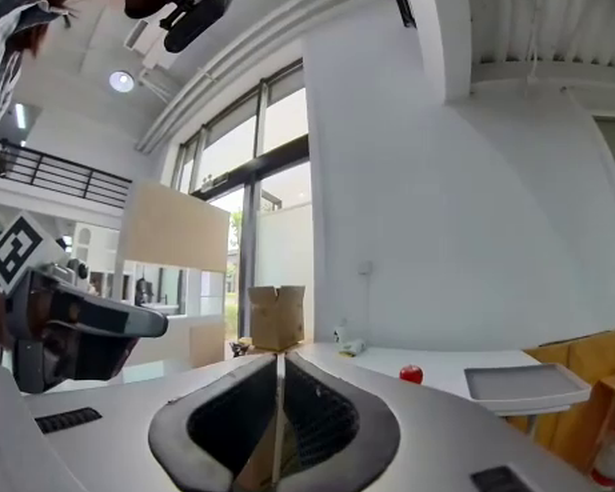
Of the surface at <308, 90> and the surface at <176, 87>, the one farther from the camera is the surface at <176, 87>.
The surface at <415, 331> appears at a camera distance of 1.09 m.
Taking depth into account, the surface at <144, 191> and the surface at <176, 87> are 4.41 m apart.
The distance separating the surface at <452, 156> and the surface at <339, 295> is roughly 1.20 m.
